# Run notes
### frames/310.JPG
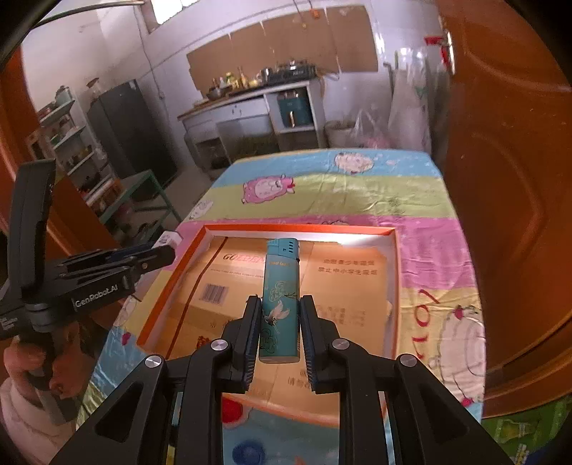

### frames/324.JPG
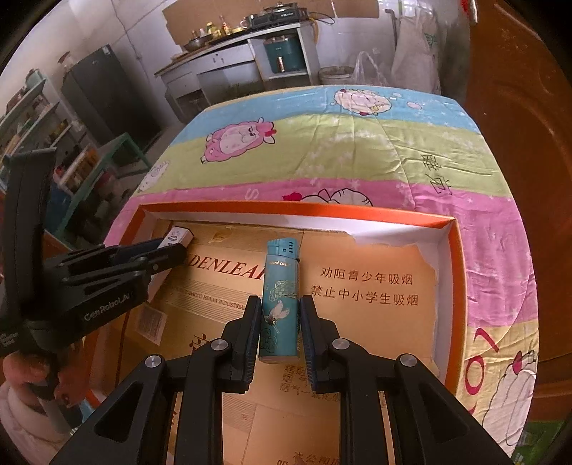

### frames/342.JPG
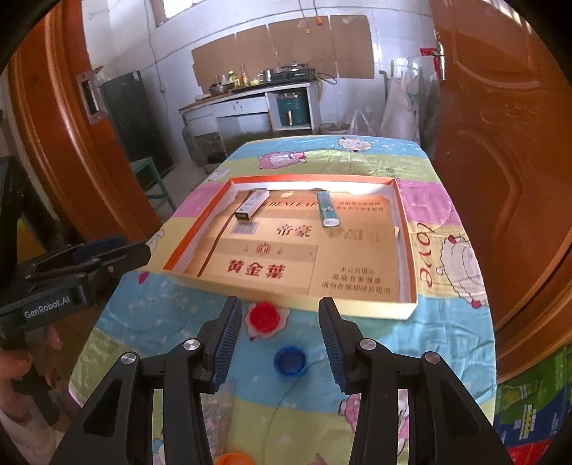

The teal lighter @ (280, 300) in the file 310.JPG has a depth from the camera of 12.5 centimeters.
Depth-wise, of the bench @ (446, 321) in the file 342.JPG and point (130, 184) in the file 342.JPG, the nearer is the bench @ (446, 321) in the file 342.JPG.
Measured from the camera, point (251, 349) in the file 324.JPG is 7.8 centimeters away.
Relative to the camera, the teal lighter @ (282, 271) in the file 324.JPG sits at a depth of 13.7 centimeters.
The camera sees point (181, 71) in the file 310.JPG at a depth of 166.3 centimeters.
